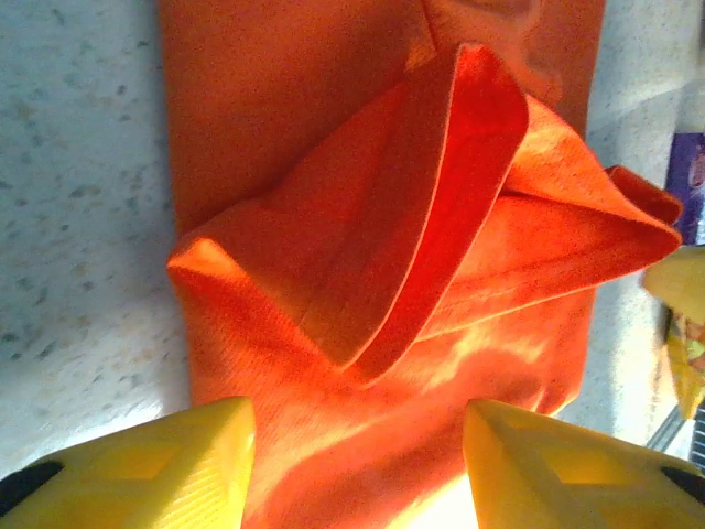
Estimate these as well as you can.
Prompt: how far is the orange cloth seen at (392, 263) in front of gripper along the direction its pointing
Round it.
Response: 2 centimeters

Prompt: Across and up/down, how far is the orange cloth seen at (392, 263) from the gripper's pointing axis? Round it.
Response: right: 1 centimeter, up: 3 centimeters

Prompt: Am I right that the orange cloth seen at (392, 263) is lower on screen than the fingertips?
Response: no

